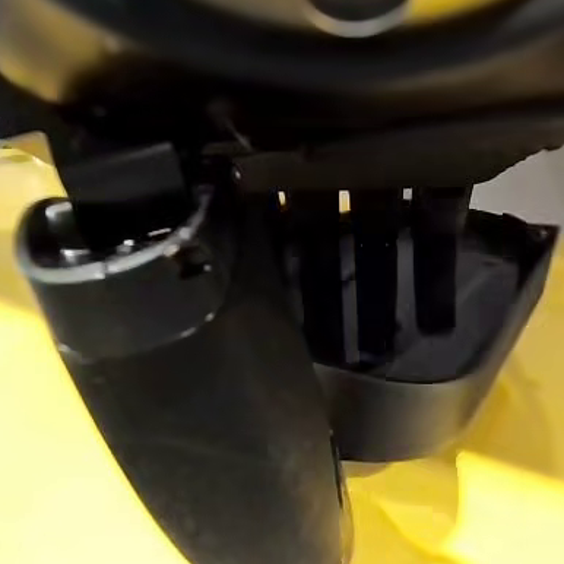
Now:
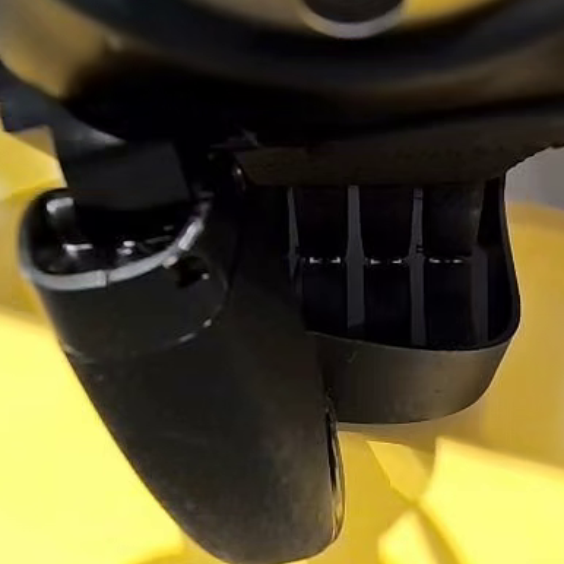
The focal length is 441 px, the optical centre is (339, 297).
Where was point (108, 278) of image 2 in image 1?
on the gripper
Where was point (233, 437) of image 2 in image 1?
on the gripper
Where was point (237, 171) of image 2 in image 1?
on the gripper
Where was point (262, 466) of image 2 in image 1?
on the gripper
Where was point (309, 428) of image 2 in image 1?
on the gripper
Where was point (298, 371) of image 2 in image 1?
on the gripper
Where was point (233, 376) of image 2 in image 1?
on the gripper
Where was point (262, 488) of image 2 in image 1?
on the gripper
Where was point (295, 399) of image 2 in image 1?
on the gripper
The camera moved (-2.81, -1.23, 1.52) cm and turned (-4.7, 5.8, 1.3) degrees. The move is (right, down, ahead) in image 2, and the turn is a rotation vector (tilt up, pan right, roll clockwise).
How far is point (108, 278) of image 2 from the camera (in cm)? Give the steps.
Match in image 1: it moves with the camera, so can't triangulate
Depth by eye ≈ 5.0 cm
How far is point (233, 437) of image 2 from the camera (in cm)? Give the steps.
Match in image 1: it moves with the camera, so can't triangulate
Depth by eye ≈ 6.3 cm
